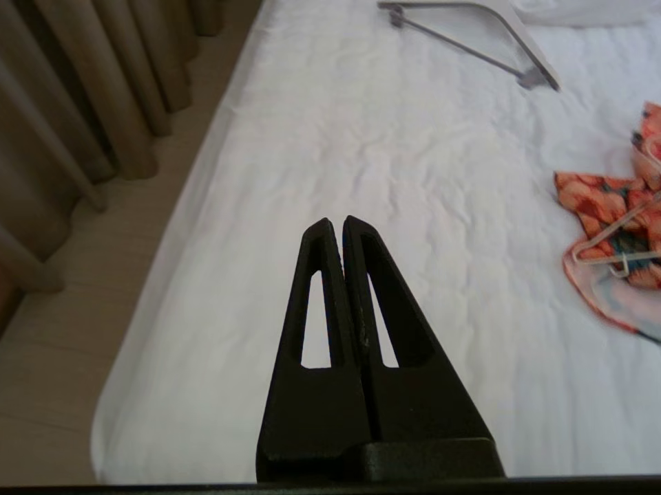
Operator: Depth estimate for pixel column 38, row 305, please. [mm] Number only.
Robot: 1275
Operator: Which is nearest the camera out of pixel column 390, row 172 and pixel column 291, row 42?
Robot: pixel column 390, row 172
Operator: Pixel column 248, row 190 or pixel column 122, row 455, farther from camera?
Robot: pixel column 248, row 190
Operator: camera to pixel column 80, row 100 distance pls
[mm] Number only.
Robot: 1335
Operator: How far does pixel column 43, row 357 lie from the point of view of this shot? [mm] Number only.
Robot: 1192
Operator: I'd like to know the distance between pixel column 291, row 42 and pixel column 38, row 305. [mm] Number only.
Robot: 1056
